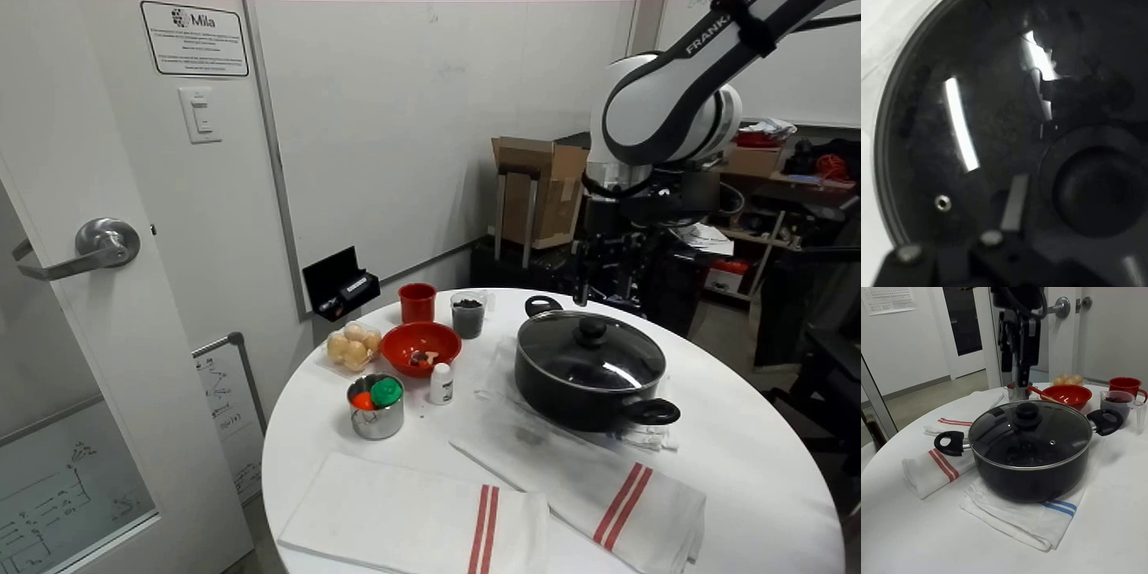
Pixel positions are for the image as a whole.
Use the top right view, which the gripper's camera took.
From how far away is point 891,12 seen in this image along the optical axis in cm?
36.8

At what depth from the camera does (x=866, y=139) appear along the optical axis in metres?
0.390

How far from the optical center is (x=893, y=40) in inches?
14.55

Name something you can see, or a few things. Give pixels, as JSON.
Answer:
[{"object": "lid", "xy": [984, 121]}]

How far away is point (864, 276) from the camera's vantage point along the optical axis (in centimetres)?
41.7

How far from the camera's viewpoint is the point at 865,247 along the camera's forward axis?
1.349ft

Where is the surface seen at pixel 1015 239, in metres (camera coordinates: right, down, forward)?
(0.003, 0.025, 0.117)

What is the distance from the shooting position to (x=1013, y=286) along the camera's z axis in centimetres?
9.9

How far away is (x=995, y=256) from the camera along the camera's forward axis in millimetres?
110

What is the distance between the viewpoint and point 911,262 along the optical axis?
0.351 feet
